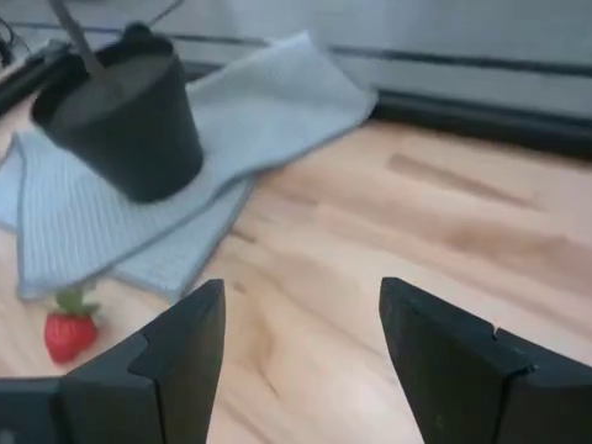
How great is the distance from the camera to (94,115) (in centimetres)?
26.3

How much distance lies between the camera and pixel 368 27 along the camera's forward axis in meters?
0.440

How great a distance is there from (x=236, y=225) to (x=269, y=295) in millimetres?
69

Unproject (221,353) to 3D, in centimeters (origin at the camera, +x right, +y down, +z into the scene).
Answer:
(-1.8, 3.2, 9.7)

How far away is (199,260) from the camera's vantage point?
281 millimetres

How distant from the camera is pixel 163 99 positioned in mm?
274

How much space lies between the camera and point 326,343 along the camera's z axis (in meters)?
0.227

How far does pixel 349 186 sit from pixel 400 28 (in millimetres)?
221

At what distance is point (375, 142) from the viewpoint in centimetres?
32.1

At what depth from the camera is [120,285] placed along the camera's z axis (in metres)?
0.289

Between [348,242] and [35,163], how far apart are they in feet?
1.200

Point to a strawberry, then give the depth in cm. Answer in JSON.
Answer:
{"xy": [70, 334], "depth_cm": 24.3}

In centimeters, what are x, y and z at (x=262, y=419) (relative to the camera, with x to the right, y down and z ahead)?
(-1.8, 10.3, 20.8)

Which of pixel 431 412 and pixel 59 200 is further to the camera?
pixel 59 200

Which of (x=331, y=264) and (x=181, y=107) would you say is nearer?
(x=331, y=264)

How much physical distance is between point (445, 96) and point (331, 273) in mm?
168

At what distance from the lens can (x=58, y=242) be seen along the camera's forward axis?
1.075 ft

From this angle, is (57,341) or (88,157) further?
(88,157)
